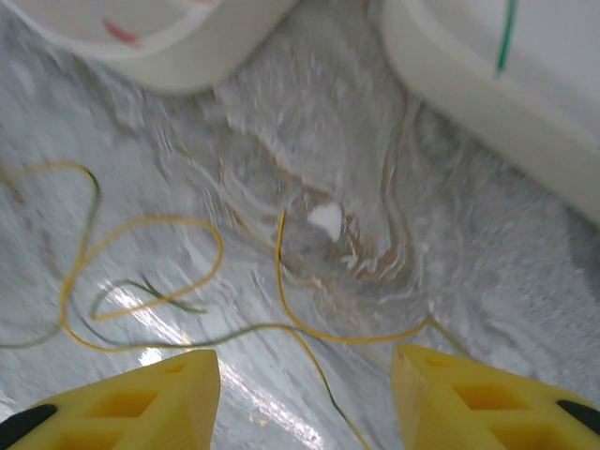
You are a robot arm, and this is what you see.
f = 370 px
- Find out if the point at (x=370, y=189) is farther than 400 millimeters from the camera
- No.
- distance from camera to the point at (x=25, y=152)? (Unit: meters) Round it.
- 0.22 meters.
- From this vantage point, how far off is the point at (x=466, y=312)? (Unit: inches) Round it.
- 8 inches.
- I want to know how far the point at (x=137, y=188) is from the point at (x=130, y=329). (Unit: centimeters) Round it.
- 8 centimeters.
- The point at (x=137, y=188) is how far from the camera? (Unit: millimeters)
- 217 millimeters.
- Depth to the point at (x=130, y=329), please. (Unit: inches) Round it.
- 9 inches.
